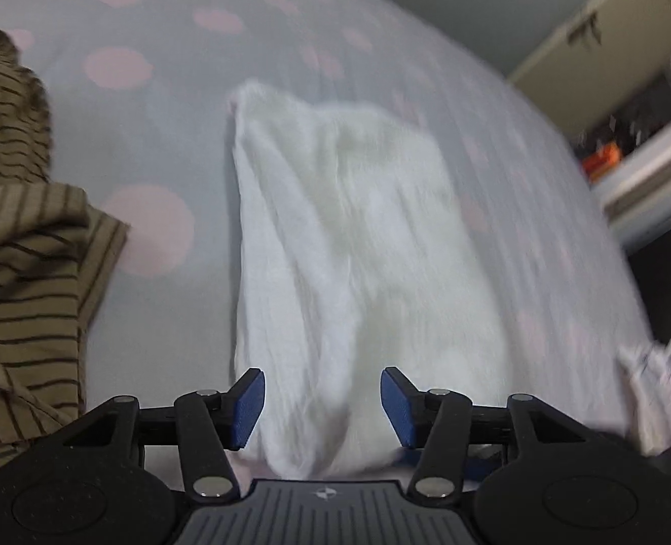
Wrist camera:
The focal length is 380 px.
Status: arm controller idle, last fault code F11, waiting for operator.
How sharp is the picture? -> It is rather soft, with blur that is most noticeable towards the right side.
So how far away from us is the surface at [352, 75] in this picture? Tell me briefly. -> The surface at [352, 75] sits about 458 mm away.
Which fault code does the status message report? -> The last fault code reported is F11.
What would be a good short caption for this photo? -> Gripper over a white cloth
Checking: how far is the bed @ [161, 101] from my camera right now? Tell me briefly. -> Roughly 269 mm from the viewpoint.
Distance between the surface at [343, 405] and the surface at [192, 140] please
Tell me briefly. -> Looks like 218 mm.
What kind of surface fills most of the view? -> It is a grey fabric surface with pale pink dots, which looks like a bed.
